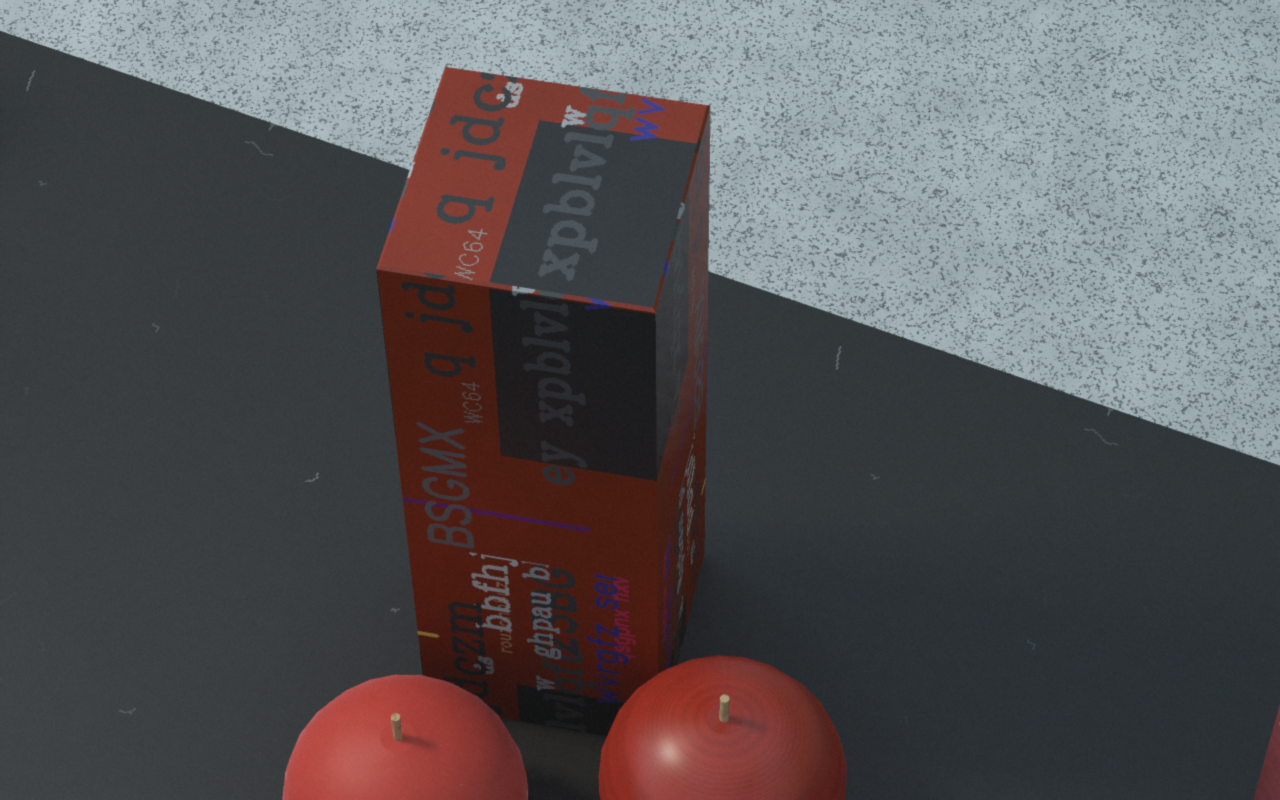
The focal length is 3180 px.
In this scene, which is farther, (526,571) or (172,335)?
(172,335)

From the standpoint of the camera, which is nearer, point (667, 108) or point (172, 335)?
point (667, 108)

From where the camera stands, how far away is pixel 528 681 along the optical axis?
920 mm

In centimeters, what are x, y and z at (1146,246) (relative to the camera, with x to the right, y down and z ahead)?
(30.2, -9.1, 189.2)

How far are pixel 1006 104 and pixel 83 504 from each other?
107.5cm

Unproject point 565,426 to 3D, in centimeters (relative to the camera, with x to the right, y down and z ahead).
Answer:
(-1.9, 0.7, 81.9)

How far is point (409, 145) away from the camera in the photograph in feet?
6.386

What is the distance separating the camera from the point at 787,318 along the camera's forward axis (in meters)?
1.032

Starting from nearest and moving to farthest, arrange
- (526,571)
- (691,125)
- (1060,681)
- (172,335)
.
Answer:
(691,125)
(526,571)
(1060,681)
(172,335)

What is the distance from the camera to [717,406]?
101.0cm

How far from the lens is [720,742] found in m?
0.860

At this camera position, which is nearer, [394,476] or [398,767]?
[398,767]

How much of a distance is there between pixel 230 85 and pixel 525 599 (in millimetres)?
1143

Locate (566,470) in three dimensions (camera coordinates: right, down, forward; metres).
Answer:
(-0.019, 0.019, 0.834)

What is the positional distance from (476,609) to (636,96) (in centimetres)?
16.4

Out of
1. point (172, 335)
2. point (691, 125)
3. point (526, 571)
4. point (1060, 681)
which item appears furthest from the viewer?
point (172, 335)

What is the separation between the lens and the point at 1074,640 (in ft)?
3.132

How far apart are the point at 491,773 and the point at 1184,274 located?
1089 millimetres

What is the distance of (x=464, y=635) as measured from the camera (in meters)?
0.907

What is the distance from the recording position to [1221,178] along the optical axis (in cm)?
192.4

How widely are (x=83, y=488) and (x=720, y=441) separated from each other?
0.656 ft

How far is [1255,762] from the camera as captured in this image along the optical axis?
928 mm

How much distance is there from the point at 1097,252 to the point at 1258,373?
0.125m
